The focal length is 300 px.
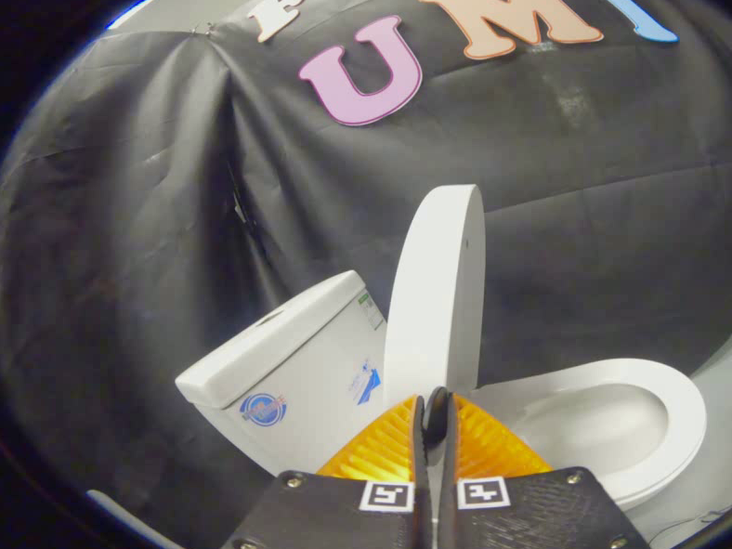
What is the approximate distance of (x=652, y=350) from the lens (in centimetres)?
46.8

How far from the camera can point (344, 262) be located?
0.820 metres

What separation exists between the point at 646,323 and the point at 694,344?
19.8 centimetres

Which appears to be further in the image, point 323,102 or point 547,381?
point 323,102

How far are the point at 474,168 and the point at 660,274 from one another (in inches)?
19.62

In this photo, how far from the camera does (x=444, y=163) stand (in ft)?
2.020

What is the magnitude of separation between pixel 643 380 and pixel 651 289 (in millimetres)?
324

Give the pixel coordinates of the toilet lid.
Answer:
(435, 292)

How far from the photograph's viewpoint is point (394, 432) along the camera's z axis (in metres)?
0.103

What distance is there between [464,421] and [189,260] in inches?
24.45

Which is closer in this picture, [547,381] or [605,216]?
[547,381]

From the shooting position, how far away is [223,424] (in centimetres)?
27.8

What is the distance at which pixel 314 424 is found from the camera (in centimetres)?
30.8

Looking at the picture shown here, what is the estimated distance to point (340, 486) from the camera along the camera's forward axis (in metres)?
0.066

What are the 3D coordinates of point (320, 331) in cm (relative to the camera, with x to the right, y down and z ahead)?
(-6.1, 8.2, 38.4)

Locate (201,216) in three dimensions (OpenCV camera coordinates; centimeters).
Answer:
(-37.9, -14.6, 60.6)

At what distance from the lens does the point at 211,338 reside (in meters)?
0.554

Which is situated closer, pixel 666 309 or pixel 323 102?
pixel 666 309
